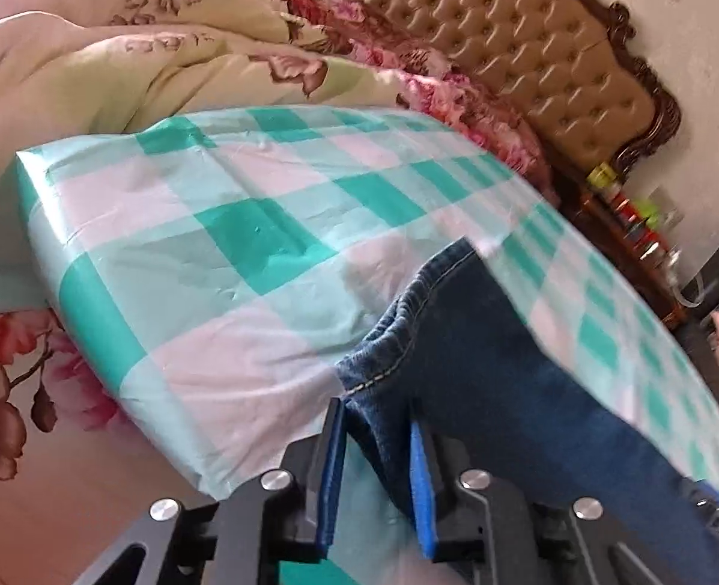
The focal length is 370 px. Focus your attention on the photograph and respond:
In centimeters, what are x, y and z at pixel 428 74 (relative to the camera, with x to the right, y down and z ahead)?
(20.7, -69.1, 101.0)

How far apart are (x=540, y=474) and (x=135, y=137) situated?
0.303 m

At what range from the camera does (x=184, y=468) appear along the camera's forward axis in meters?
0.101

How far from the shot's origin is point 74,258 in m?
0.120

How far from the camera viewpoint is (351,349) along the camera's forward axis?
0.525 feet

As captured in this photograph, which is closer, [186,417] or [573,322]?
[186,417]

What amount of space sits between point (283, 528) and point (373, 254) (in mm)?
167

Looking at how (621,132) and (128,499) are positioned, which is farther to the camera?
(621,132)

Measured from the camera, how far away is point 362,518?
114mm

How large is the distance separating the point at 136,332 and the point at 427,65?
3.919 ft

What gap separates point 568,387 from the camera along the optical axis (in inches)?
8.56

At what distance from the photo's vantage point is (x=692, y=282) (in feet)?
3.289

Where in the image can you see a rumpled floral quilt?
[78, 62]

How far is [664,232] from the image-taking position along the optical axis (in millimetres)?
1167

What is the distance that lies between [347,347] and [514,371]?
0.108 metres

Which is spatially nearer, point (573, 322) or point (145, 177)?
point (145, 177)

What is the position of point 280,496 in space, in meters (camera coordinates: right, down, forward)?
(-0.017, 0.042, 0.068)

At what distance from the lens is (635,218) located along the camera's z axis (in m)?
1.051
